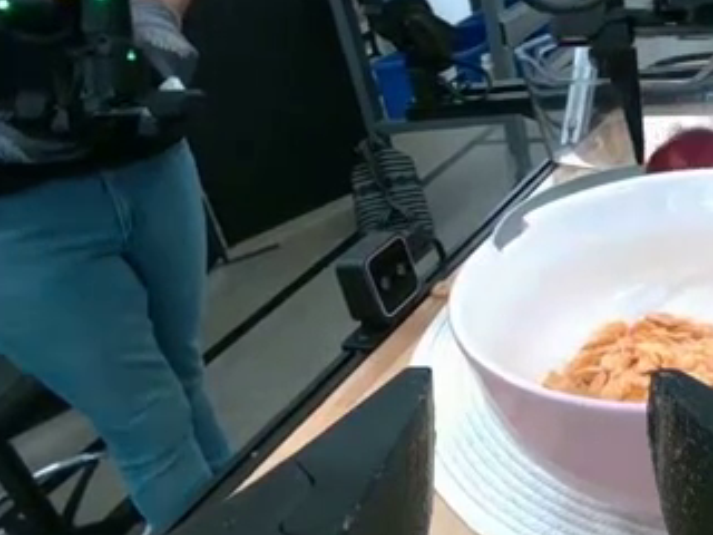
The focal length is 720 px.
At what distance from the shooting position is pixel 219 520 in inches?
2.57

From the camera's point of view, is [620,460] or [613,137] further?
[613,137]

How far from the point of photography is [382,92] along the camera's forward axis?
3097 millimetres

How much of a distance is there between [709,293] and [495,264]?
110 mm

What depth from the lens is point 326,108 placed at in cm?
330.4

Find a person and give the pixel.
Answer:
(45, 148)

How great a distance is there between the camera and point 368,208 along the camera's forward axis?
3.223m

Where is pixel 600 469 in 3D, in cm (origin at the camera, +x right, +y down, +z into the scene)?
(7.8, 6.5, 22.2)

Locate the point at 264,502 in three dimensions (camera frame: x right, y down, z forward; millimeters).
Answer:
(-8, 21, 68)

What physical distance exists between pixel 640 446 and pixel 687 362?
0.313 feet

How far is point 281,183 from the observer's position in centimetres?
336.5

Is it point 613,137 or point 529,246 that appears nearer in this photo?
point 529,246

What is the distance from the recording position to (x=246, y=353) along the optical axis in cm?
250.1

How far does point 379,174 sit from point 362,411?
3.110 m

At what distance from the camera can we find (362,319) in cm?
49.6

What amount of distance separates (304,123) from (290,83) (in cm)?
18.4

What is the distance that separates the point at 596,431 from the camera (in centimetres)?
21.0

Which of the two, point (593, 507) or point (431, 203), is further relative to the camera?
point (431, 203)
